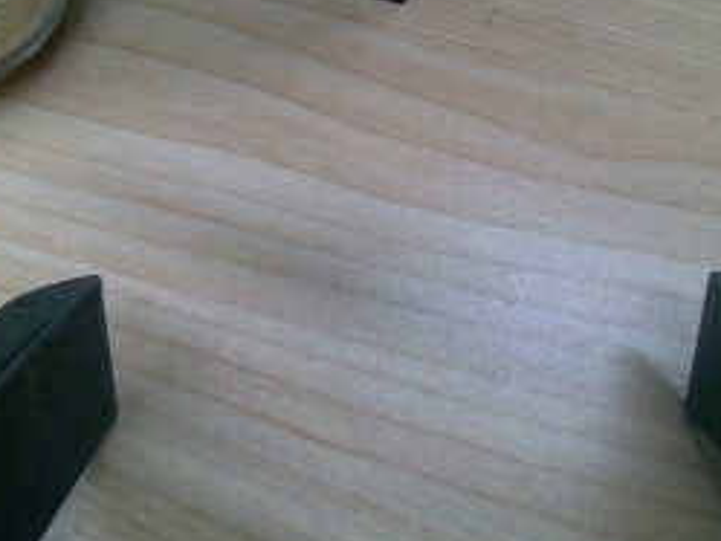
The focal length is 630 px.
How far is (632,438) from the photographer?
132 millimetres

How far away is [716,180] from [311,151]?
0.102 metres

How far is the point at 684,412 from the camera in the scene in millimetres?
134

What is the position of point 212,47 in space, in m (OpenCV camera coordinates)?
(-0.042, -0.063, 0.174)

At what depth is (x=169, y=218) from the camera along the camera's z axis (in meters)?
0.151

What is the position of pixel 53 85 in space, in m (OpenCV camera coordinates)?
(-0.084, -0.051, 0.167)

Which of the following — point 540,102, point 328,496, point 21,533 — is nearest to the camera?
point 21,533

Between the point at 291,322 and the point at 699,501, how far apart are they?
0.298 feet

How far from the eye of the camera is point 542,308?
0.144m

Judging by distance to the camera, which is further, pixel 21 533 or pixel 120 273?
pixel 120 273

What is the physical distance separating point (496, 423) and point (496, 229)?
4.6cm

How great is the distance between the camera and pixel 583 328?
5.60 inches

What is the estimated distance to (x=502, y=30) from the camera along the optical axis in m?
0.180

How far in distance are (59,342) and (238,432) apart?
0.058 metres

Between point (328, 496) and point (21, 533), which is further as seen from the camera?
point (328, 496)

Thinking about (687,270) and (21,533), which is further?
(687,270)

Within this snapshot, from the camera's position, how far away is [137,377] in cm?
13.5

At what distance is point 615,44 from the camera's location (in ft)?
0.586

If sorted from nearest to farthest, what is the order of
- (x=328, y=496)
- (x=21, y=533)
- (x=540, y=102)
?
(x=21, y=533)
(x=328, y=496)
(x=540, y=102)

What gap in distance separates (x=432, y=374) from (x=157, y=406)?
59 millimetres

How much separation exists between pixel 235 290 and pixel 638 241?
9.6 cm

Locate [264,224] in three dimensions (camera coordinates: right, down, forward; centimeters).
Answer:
(-2.3, -1.1, 15.1)

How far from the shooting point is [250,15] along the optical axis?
0.180 metres
